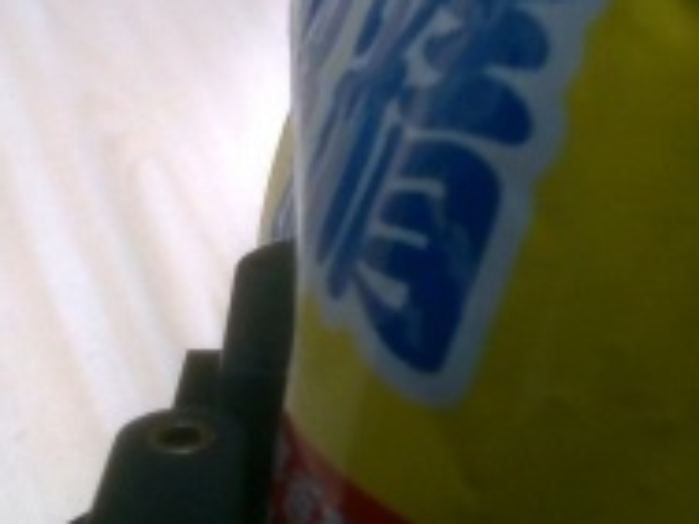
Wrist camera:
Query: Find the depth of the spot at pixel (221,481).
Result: Around 7.1cm.
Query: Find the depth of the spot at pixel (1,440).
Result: Around 20.3cm.
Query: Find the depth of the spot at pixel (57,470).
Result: Around 21.0cm.
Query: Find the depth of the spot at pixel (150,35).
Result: Around 37.3cm.
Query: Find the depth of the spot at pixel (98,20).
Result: Around 34.9cm.
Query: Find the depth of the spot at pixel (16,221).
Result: Around 24.8cm.
